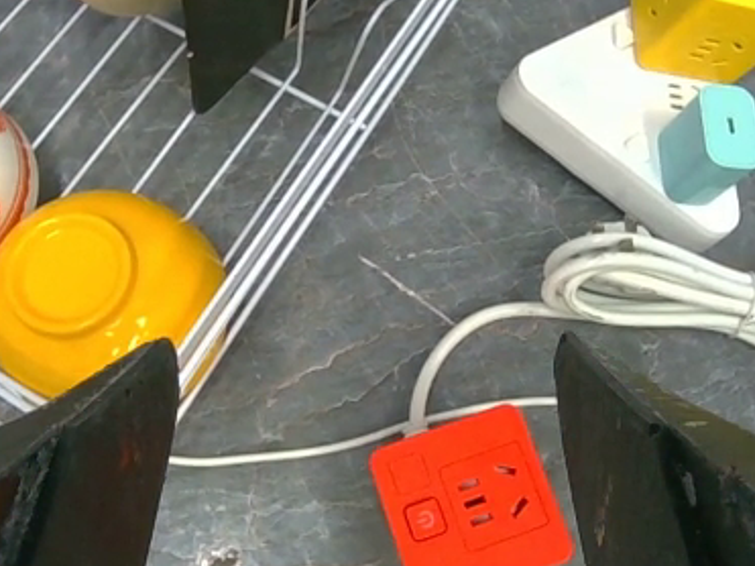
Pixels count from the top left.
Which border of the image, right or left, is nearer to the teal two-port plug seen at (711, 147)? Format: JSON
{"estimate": "right"}
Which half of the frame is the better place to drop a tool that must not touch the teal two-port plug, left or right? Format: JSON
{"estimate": "left"}
